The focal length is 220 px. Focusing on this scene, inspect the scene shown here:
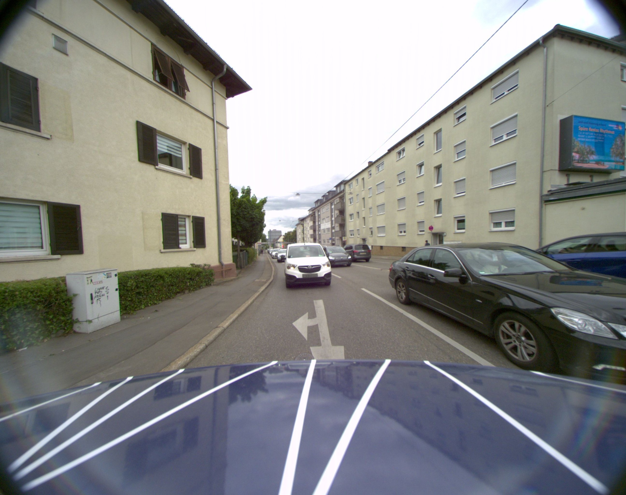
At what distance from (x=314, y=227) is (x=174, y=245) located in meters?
59.4

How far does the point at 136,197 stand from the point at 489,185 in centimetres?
1985

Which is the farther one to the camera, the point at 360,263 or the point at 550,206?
the point at 360,263

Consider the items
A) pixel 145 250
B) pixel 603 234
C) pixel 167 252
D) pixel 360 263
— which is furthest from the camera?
pixel 360 263

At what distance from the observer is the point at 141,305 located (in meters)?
5.18

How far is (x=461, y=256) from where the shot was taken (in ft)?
13.9

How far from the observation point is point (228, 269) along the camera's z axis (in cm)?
1054

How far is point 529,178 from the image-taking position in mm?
12922

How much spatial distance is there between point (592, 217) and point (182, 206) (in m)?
18.5

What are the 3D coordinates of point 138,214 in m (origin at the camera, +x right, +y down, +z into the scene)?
(-5.72, -1.16, 7.18)

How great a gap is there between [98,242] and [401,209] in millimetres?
25183

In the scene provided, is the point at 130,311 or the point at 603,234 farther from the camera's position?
the point at 603,234

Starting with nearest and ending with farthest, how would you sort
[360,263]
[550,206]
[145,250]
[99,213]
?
[99,213] → [145,250] → [550,206] → [360,263]

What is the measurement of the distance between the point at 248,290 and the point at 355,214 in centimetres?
3205

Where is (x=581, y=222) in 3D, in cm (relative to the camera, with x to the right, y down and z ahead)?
(1324, -135, 1087)

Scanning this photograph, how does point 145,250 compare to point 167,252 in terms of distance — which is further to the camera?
point 167,252

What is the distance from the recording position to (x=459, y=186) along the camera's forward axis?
57.9ft

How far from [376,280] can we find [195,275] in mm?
7271

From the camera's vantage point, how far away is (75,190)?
19.0ft

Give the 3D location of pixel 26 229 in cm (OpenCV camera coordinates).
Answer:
(-680, -48, 519)

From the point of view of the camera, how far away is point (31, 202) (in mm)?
5112

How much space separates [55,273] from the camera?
547cm

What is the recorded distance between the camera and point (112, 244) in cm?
652
